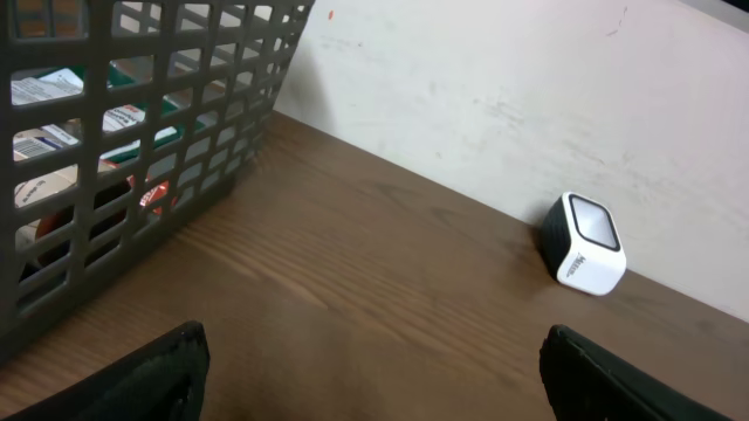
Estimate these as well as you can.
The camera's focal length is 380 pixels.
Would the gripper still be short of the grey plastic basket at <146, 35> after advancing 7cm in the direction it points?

Yep.

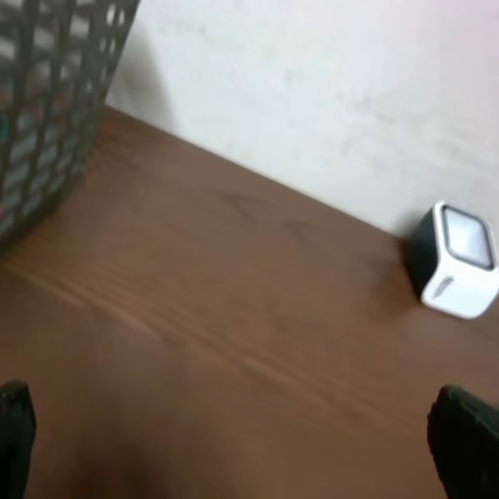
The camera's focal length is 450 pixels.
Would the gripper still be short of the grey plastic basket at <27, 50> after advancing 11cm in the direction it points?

Yep.

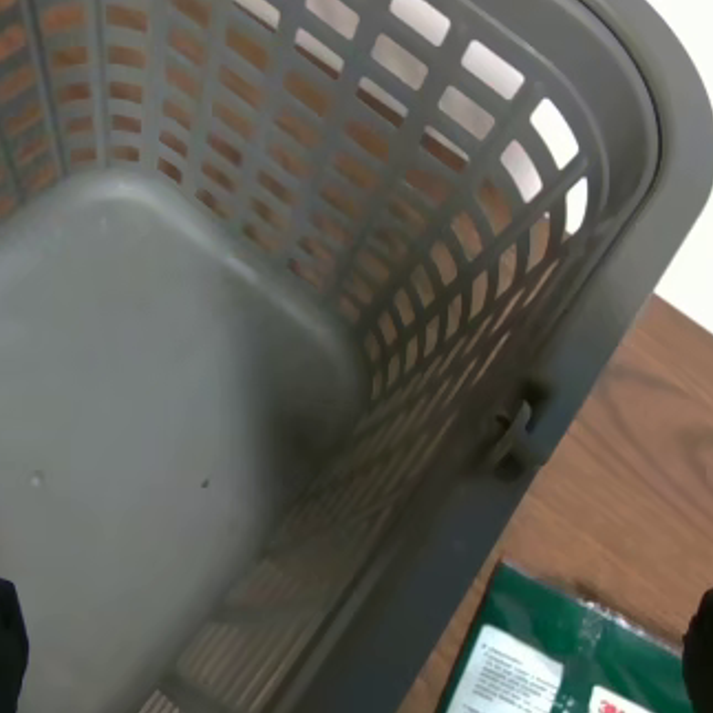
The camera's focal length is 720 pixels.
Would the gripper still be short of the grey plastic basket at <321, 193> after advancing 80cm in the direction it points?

Nope.

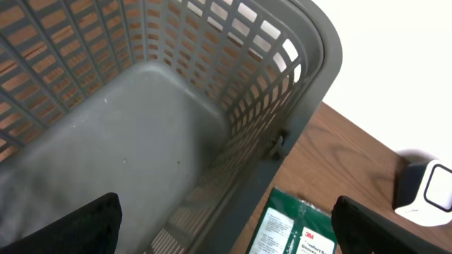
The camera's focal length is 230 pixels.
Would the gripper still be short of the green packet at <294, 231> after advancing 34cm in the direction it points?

Nope.

